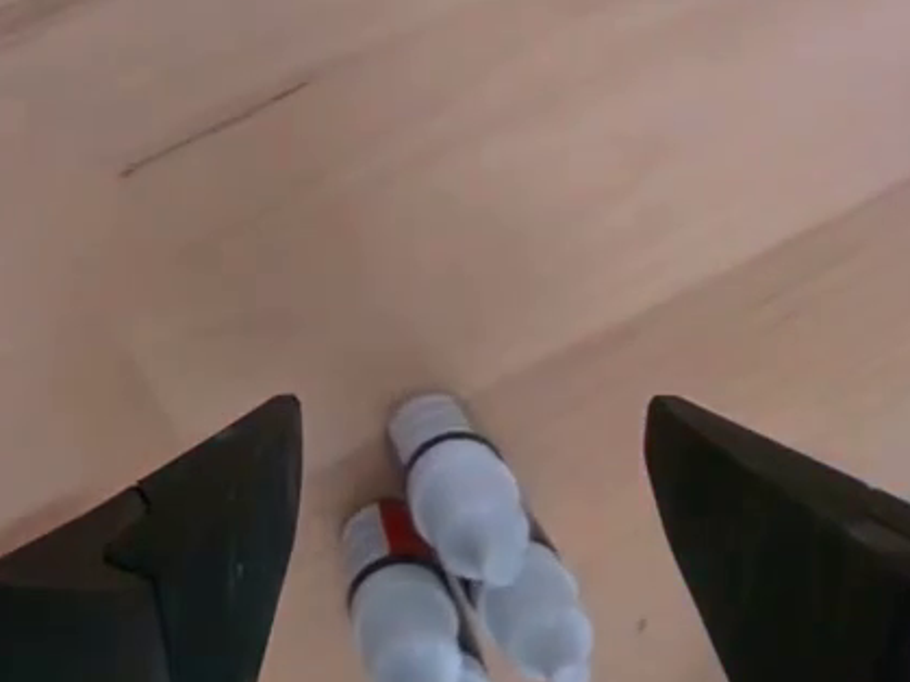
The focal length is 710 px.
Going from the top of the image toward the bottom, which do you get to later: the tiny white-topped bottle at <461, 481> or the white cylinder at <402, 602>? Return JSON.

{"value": "the white cylinder"}

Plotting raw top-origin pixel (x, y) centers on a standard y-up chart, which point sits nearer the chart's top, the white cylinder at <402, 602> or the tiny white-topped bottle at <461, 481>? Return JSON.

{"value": "the white cylinder"}

